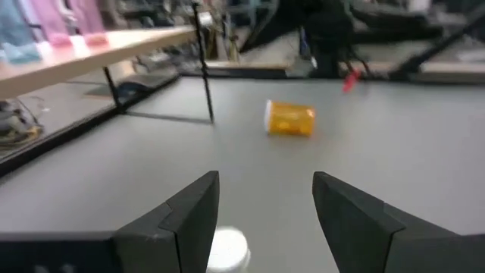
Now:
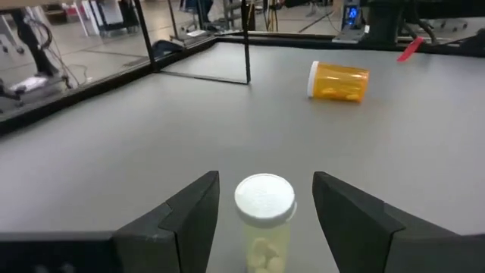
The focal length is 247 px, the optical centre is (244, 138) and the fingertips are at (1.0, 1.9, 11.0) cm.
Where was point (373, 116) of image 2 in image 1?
[322, 148]
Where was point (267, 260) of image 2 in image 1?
out of view
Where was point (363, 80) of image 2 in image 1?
[311, 116]
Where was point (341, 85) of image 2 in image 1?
[293, 119]
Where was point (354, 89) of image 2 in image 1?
[305, 124]
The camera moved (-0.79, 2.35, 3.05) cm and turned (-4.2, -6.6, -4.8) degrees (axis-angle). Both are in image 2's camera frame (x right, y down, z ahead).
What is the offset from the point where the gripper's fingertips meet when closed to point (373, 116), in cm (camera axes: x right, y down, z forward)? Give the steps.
Match in image 1: (322, 148)
Lens distortion: small
Without the rotation = (322, 148) rotated by (4.2, 6.6, 4.8) degrees = (354, 138)
Disparity in y = 138 - 116 = 22 px
Pixels from centre = 138 - 138 = 0 px
Depth = (focal length · move down - pixels from centre · move ahead) / disparity = (247 · 2.35 - 0 · 3.05) / 22 = (580.45 - 0) / 22 = 580.45 / 22 = 26.4 cm
Right of the camera ≈ 14.0 cm
Down from the camera ≈ -2.4 cm
From the fingertips = (right, down, depth) - fingertips = (14.0, -2.4, 26.4) - (1.0, 1.9, 11.0) = (13.0, -4.3, 15.4) cm
Between the fingers? no
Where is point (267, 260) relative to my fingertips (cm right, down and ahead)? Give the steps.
Match in image 1: out of view, so can't triangulate
Estimated depth ≈ 12.0 cm
Right of the camera = (x - centre x) · depth / focal length = (267 - 244) · 12.0 / 247 = 1.1 cm
Down from the camera = (y - centre y) · depth / focal length = (260 - 138) · 12.0 / 247 = 5.9 cm
From the fingertips = (right, down, depth) - fingertips = (1.1, 5.9, 12.0) - (1.0, 1.9, 11.0) = (0.1, 4.0, 1.0) cm
Between the fingers? no
